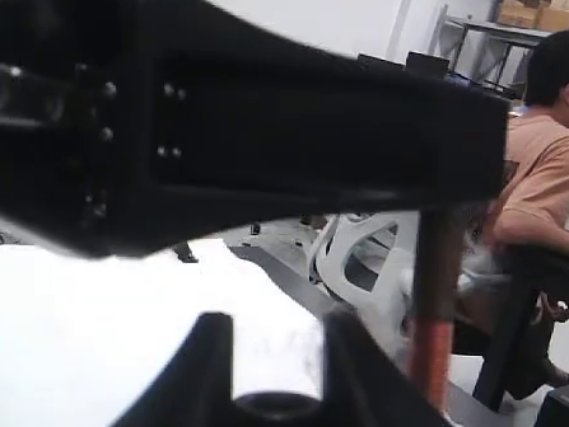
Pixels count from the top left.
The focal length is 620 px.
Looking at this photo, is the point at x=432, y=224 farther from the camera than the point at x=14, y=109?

yes

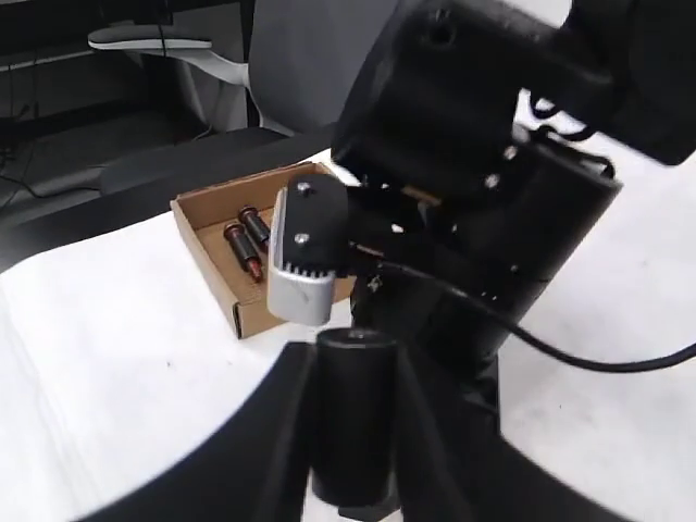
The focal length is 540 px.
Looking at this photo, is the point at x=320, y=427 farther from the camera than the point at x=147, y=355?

no

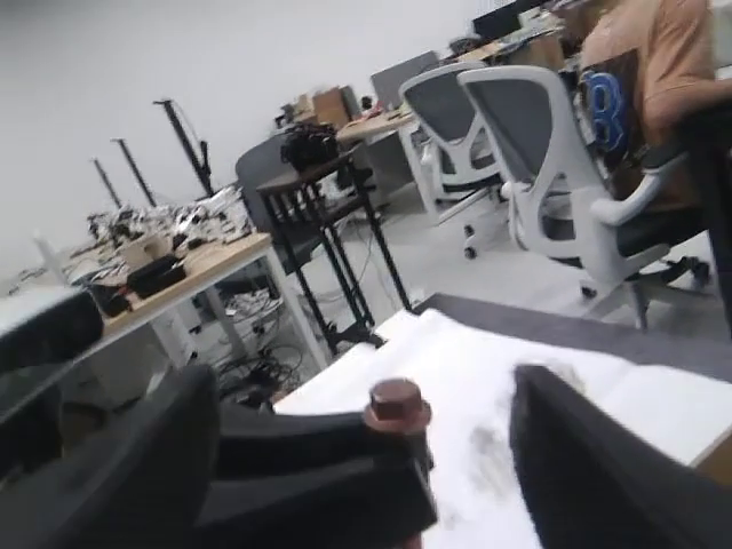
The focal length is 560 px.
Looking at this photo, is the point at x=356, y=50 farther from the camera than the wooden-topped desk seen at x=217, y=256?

yes

